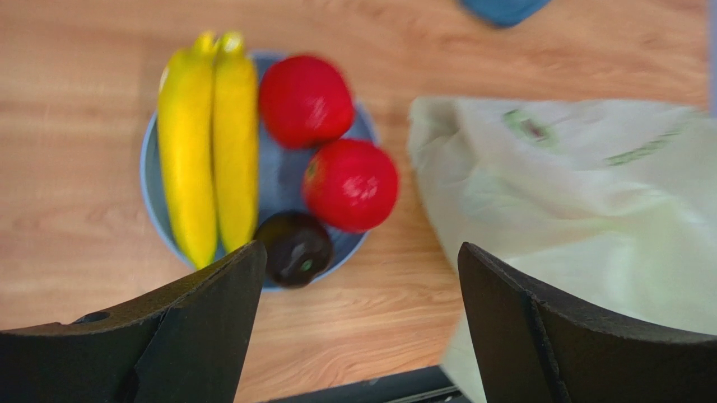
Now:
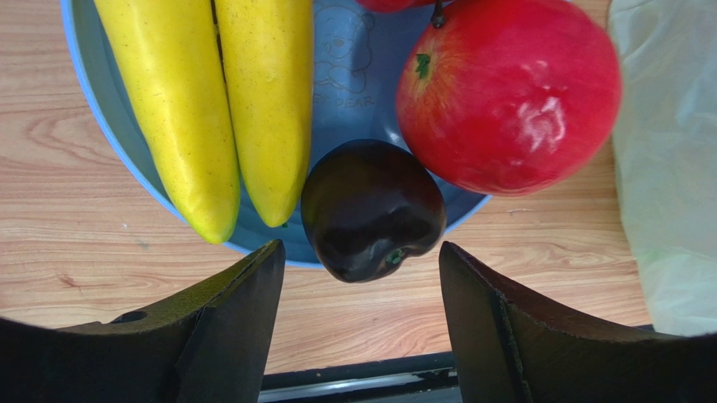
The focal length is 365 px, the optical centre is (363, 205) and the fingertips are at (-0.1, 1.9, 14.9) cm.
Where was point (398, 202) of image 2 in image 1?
[306, 235]
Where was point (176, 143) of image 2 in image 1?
[189, 207]
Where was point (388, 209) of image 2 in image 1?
[301, 238]
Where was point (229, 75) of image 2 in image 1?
[217, 178]
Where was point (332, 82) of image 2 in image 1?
[268, 185]
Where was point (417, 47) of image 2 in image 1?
[308, 163]
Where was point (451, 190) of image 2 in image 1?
[334, 232]
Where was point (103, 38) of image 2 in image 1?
[154, 163]
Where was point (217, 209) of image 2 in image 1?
[205, 245]
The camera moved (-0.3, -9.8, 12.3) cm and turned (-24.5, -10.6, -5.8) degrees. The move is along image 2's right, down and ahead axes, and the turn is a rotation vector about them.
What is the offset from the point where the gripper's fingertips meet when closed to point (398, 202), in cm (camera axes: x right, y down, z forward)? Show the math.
Same point in image 1: (306, 235)
Lens distortion: small
Corrected for the turn = (306, 235) rotated by (24.5, 10.6, 5.8) degrees = (379, 71)
Disparity in y = 71 - 202 = -131 px
Pixels from centre = 71 - 205 = -134 px
Depth = (focal length * move down - pixels from centre * move ahead) / disparity = (365 * (-9.8) - (-134) * 12.3) / (-131) = (-3577 - (-1648.2)) / (-131) = -1928.8 / (-131) = 14.7 cm
Right of the camera = (x - centre x) * depth / focal length = (398 - 363) * 14.7 / 365 = 1.4 cm
Down from the camera = (y - centre y) * depth / focal length = (202 - 205) * 14.7 / 365 = -0.1 cm
Offset = (right, down, depth) - fingertips = (1.4, -0.1, 14.7) - (-0.1, 1.9, 14.9) = (1.5, -2.0, -0.2) cm
If I closed now, would that point be between the fingertips? maybe
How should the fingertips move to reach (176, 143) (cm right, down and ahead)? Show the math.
Same point in image 1: (189, 207)
Lens distortion: small
Corrected for the turn = (189, 207) rotated by (24.5, 10.6, 5.8) degrees = (262, 31)
Disparity in y = 31 - 143 = -112 px
Pixels from centre = 31 - 205 = -174 px
Depth = (focal length * move down - pixels from centre * move ahead) / disparity = (365 * (-9.8) - (-174) * 12.3) / (-112) = (-3577 - (-2140.2)) / (-112) = -1436.8 / (-112) = 12.8 cm
Right of the camera = (x - centre x) * depth / focal length = (176 - 363) * 12.8 / 365 = -6.6 cm
Down from the camera = (y - centre y) * depth / focal length = (143 - 205) * 12.8 / 365 = -2.2 cm
Offset = (right, down, depth) - fingertips = (-6.6, -2.2, 12.8) - (-0.1, 1.9, 14.9) = (-6.5, -4.1, -2.1) cm
If I closed now, would that point be between the fingertips? no
